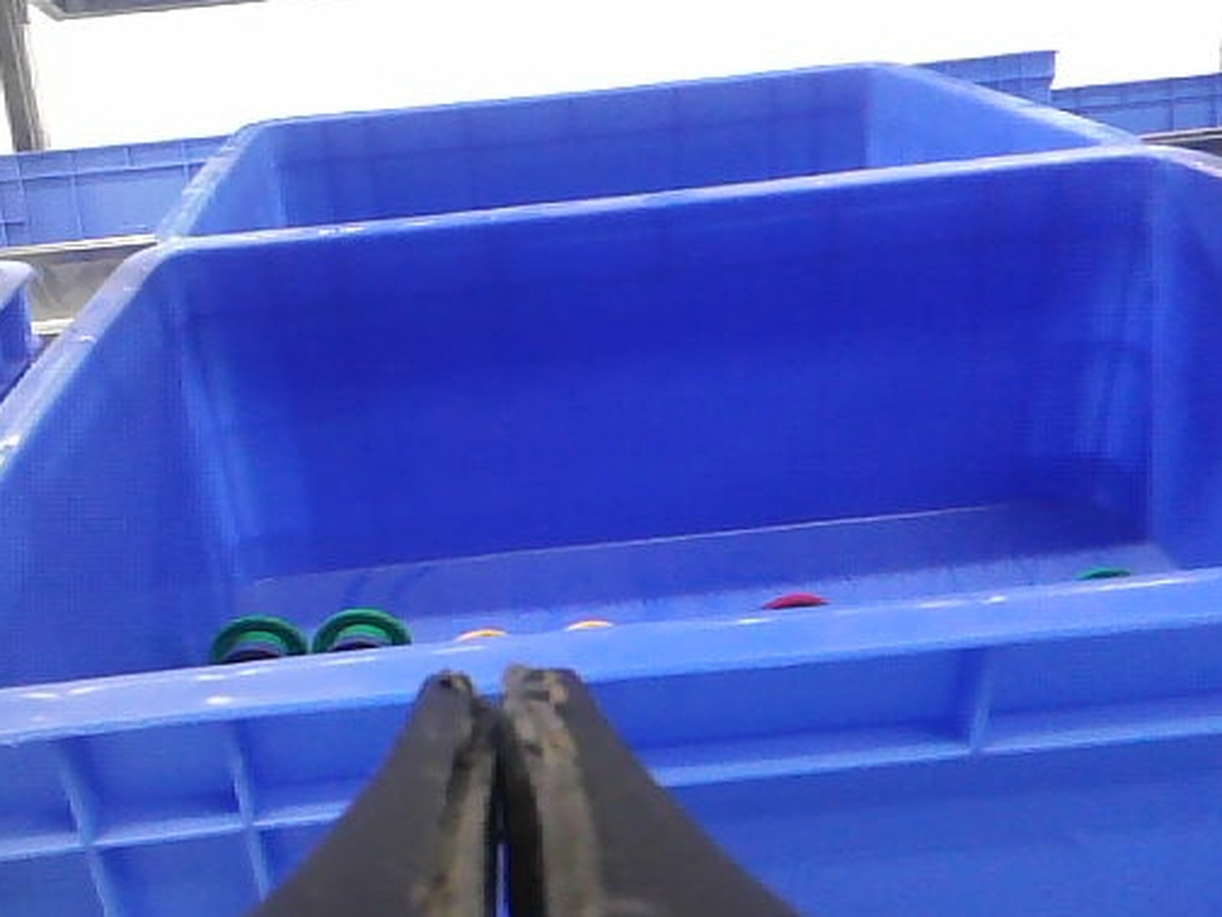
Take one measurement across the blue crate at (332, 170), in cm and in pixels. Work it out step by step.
Actual size ≈ 42.6 cm
Opposite edges: (194, 183), (1018, 103)
Size in pixels = √((1018 − 194)² + (183 − 103)²) = 828 px
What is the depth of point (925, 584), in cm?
50.2
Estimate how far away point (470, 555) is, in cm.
54.8
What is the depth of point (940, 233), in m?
0.493
